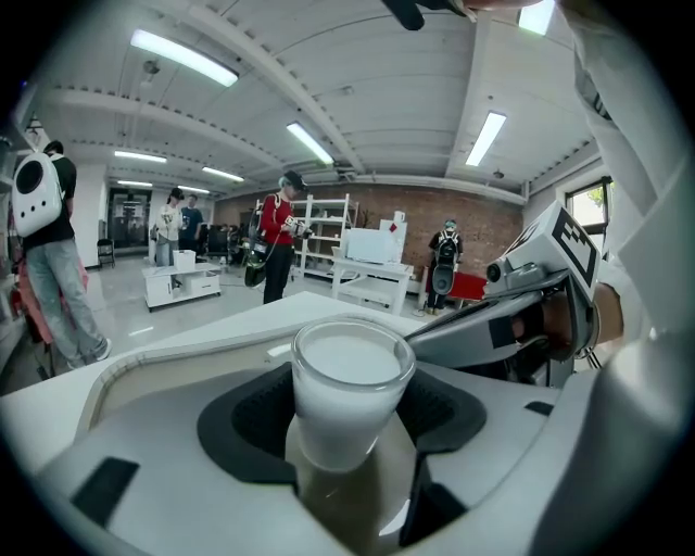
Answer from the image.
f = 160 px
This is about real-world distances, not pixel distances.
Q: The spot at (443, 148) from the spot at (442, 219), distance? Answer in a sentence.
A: My estimate is 1.50 metres.
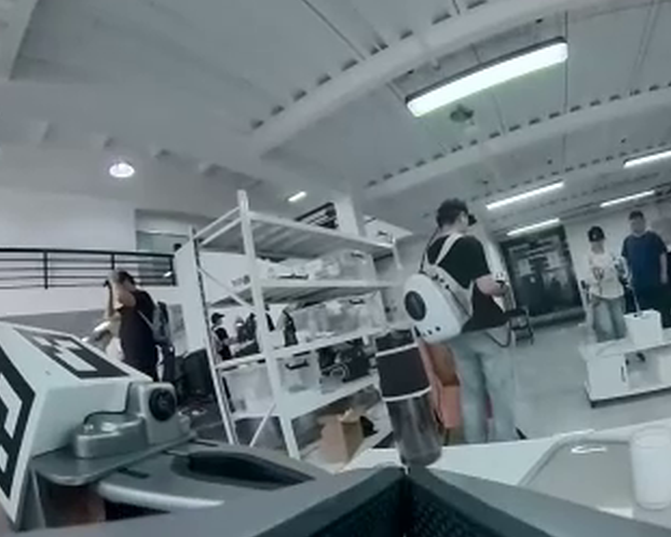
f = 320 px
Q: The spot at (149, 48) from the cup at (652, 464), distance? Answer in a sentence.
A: My estimate is 2.75 metres.
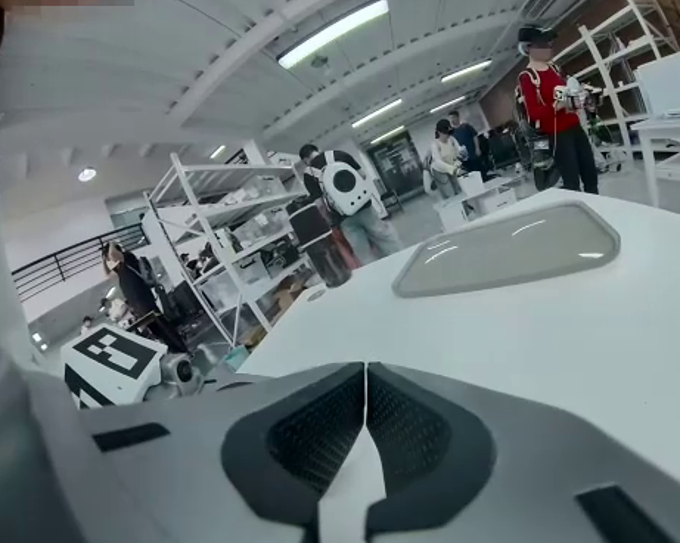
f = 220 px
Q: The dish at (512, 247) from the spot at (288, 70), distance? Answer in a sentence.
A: My estimate is 3.44 metres.
